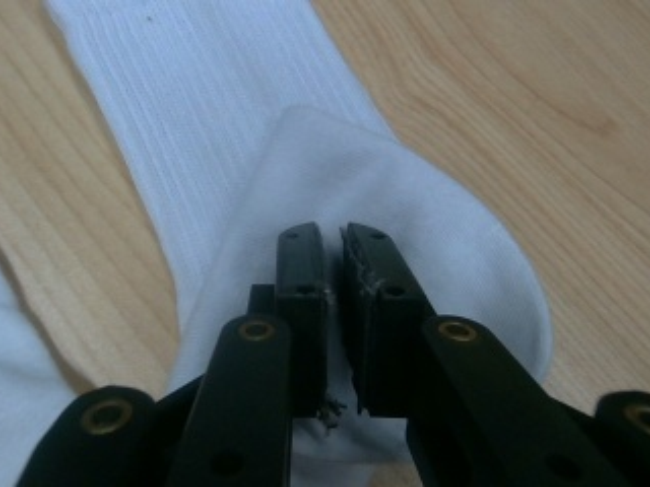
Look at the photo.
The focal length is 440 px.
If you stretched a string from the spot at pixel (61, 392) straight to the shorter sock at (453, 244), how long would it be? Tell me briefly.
They're about 9.7 cm apart.
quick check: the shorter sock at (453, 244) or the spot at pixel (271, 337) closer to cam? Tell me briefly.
the spot at pixel (271, 337)
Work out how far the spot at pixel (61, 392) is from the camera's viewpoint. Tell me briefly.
I'd estimate 9.6 cm.
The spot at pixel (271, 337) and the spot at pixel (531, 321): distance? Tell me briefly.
The distance is about 7.0 cm.
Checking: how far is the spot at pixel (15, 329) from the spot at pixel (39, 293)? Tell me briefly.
Around 1.0 cm, point to point.
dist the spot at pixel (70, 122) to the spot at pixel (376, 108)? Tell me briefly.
Best guess: 8.8 cm.
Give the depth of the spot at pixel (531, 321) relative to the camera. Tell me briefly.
11.0 cm, roughly.
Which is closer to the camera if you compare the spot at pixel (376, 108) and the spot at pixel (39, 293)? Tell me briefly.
Should be the spot at pixel (39, 293).
